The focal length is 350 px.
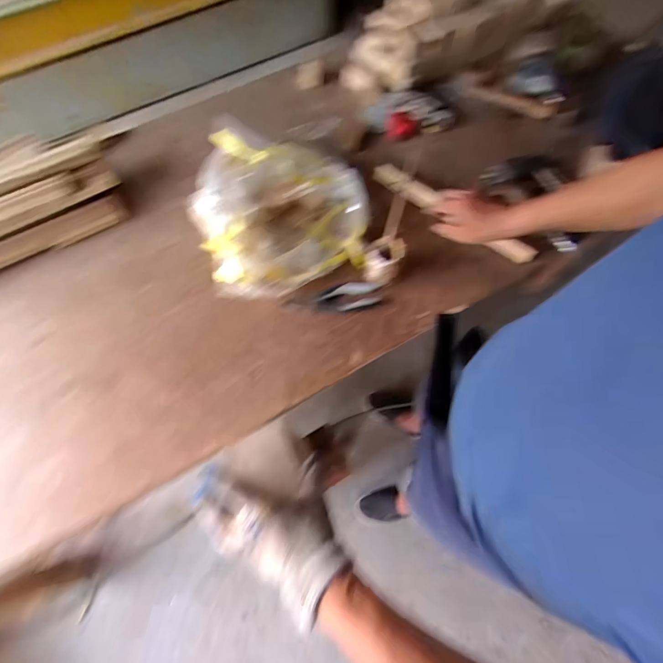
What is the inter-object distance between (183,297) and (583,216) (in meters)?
0.727

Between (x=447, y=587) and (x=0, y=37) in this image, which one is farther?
(x=0, y=37)

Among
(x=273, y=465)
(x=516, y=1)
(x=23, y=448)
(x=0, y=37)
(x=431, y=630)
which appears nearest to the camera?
(x=273, y=465)

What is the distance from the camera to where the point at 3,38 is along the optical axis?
1.307 meters

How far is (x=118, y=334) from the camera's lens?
0.727 m

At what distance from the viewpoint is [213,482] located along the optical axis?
0.433 metres

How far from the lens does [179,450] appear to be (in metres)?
0.643

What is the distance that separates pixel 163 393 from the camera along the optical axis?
0.671 m

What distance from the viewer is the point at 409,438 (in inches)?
51.48

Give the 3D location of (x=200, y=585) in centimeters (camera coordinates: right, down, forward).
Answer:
(-42.7, 82.7, 114.9)

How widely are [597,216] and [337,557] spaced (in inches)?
21.62

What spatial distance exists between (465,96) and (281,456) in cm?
88.2

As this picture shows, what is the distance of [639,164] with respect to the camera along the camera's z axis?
436mm

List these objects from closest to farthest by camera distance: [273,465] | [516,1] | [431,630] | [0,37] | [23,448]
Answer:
[273,465] < [23,448] < [516,1] < [431,630] < [0,37]

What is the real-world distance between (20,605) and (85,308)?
1.011 metres

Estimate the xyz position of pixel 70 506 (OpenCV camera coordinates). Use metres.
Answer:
(-0.449, 0.302, 0.607)

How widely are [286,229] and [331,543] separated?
59.8 cm

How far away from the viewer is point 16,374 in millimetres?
678

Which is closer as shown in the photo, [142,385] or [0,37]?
[142,385]

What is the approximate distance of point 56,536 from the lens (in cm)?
59.2

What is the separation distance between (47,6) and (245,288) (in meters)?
1.421

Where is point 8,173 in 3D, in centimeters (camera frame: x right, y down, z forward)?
(-64.7, -31.7, 70.8)
